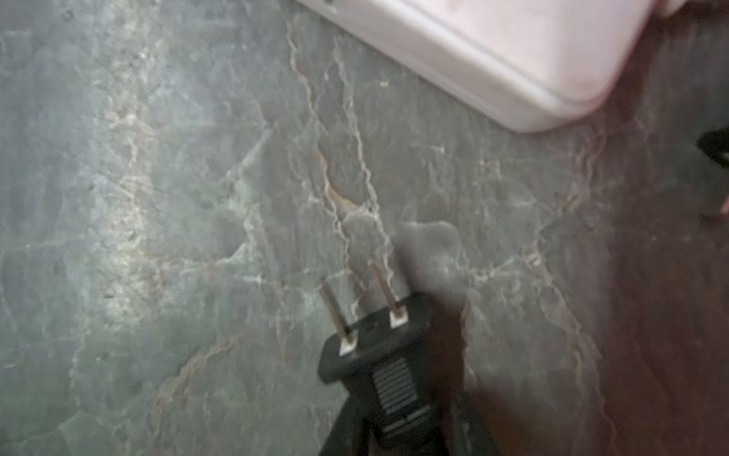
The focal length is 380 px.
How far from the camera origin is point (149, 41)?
0.093 meters

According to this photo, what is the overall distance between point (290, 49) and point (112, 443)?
0.102 metres

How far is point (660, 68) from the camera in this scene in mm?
88

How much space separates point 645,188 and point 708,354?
0.048 metres

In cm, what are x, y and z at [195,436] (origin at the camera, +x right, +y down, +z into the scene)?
(-4.2, 4.9, 10.6)

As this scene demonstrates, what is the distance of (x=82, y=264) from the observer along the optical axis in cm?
10.1

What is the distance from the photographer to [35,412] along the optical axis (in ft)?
0.350

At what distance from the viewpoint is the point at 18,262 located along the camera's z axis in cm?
10.2

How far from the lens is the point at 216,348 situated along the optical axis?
0.103 meters

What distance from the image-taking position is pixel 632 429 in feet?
0.330

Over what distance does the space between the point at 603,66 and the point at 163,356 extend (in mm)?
115

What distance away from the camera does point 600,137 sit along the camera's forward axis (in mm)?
91

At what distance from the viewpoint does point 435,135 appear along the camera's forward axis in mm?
93

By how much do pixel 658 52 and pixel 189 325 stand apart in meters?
0.136

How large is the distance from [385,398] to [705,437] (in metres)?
0.094

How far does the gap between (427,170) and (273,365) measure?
0.061 metres

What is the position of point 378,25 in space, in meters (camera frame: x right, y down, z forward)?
(0.003, -0.037, 0.072)

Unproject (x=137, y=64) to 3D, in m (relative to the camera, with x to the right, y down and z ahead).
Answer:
(-0.052, -0.036, 0.094)
